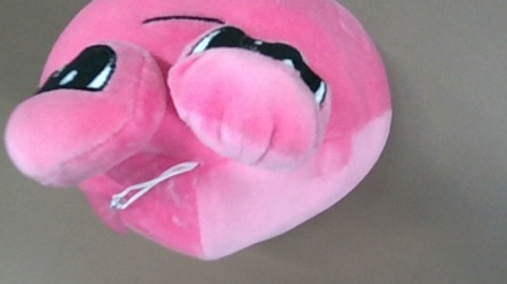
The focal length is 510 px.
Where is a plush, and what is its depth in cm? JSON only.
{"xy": [212, 97], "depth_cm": 16.2}
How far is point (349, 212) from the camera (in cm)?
36.5
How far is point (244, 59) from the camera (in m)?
0.164
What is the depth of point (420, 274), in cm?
37.6
